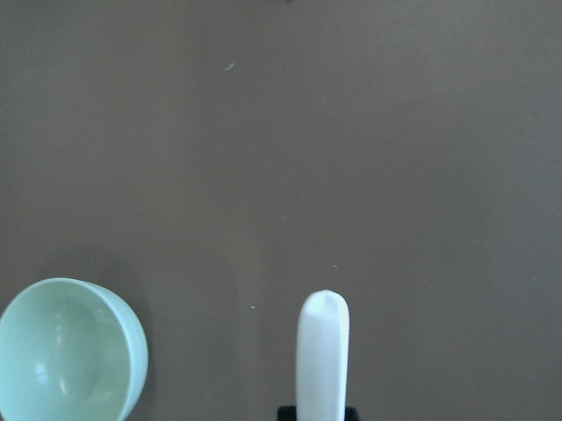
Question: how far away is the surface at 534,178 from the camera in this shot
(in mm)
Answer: 289 mm.

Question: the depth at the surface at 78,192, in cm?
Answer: 38.5 cm.

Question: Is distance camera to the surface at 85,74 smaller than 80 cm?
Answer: Yep.

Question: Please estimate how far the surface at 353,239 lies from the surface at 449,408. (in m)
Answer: 0.137 m.

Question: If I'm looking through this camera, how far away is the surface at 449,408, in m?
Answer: 0.288 m.

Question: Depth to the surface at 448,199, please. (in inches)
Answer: 11.9 in.

